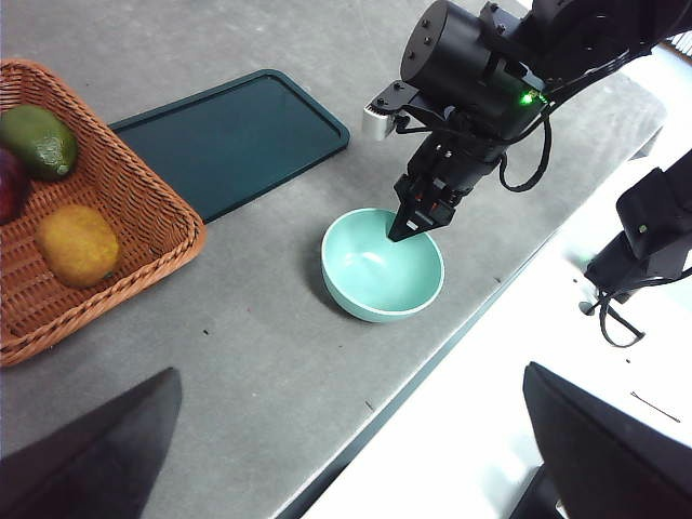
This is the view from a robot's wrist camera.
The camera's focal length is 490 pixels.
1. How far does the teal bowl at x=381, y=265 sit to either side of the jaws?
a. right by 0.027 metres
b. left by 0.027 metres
a. right by 0.027 metres
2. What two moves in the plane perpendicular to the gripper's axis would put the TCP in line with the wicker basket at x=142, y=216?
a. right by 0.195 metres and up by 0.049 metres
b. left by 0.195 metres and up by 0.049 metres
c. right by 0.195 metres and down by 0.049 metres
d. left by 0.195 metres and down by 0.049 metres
d. left by 0.195 metres and down by 0.049 metres
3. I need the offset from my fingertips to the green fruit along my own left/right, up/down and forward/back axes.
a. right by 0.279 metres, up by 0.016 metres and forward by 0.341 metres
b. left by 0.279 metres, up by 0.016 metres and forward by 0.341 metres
b. left by 0.279 metres, up by 0.016 metres and forward by 0.341 metres
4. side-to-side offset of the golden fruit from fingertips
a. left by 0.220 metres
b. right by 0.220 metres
a. left by 0.220 metres
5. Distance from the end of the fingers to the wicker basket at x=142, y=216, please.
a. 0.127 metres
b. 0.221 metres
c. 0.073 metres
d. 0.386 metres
d. 0.386 metres
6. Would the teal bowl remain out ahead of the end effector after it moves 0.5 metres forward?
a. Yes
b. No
b. No
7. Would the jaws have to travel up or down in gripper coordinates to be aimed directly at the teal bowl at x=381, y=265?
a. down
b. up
a. down
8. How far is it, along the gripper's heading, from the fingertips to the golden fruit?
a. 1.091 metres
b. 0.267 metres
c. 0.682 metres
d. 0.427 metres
b. 0.267 metres
